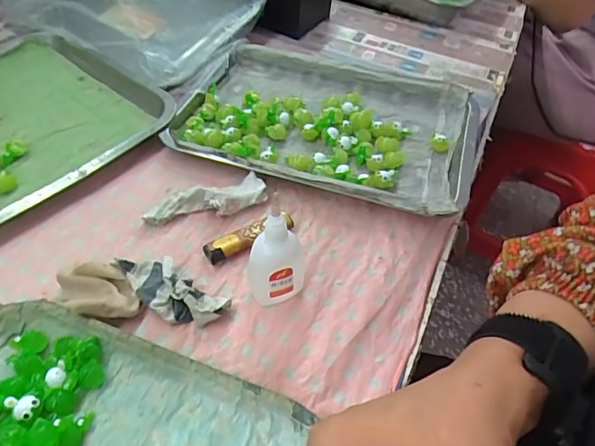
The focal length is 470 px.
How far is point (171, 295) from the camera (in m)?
0.35
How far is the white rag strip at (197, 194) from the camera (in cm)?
41.9
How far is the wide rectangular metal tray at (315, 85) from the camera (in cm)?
49.1
